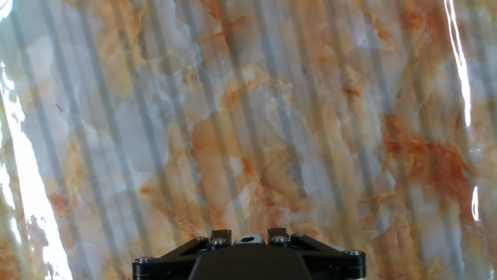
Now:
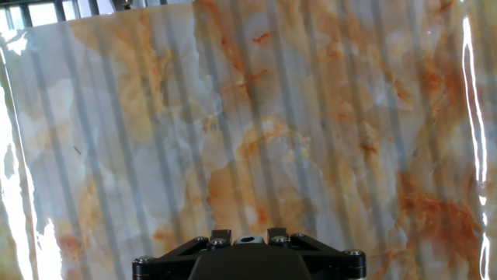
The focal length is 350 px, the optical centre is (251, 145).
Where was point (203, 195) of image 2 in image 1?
[187, 148]
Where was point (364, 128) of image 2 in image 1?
[346, 72]
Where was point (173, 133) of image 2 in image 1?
[154, 86]
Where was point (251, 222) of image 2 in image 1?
[237, 173]
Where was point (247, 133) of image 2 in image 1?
[228, 82]
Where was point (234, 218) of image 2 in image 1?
[220, 170]
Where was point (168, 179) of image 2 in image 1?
[151, 133]
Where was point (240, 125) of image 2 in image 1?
[220, 75]
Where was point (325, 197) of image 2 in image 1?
[310, 144]
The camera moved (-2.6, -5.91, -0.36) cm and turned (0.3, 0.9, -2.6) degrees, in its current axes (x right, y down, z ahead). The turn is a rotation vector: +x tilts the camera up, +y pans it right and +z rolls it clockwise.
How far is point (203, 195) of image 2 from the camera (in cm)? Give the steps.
Match in image 1: (187, 148)
Lens distortion: small
Without the rotation = (187, 148) rotated by (-0.3, -0.9, 2.6) degrees = (181, 147)
Shift in y = 147 - 195 = -48 px
Pixels from centre = 147 - 145 = 2 px
Depth = (focal length · move down - pixels from centre · move ahead) / shift = (350 · (-5.91) - 2 · (-0.36)) / (-48) = (-2068.5 - (-0.72)) / (-48) = -2067.78 / (-48) = 43.1 cm
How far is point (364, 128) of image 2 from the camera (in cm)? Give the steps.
Match in image 1: (346, 72)
Lens distortion: small
Without the rotation = (346, 72) rotated by (-0.3, -0.9, 2.6) degrees = (343, 78)
Shift in y = 78 - 128 = -50 px
Pixels from centre = 78 - 145 = -67 px
Depth = (focal length · move down - pixels from centre · move ahead) / shift = (350 · (-5.91) - (-67) · (-0.36)) / (-50) = (-2068.5 - 24.12) / (-50) = -2092.62 / (-50) = 41.9 cm
